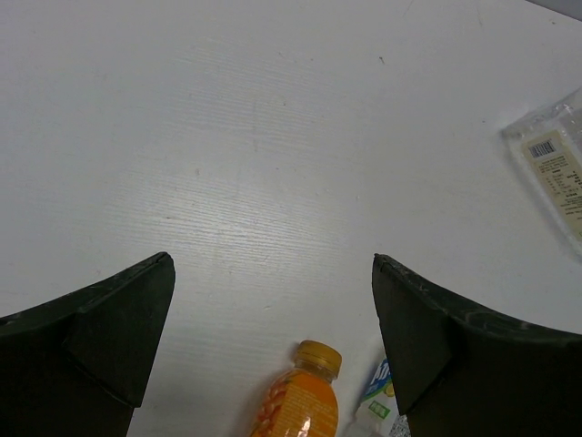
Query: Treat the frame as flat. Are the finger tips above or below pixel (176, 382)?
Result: above
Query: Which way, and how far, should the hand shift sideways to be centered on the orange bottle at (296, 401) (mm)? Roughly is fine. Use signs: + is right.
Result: +15
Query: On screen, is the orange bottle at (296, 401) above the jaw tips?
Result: no
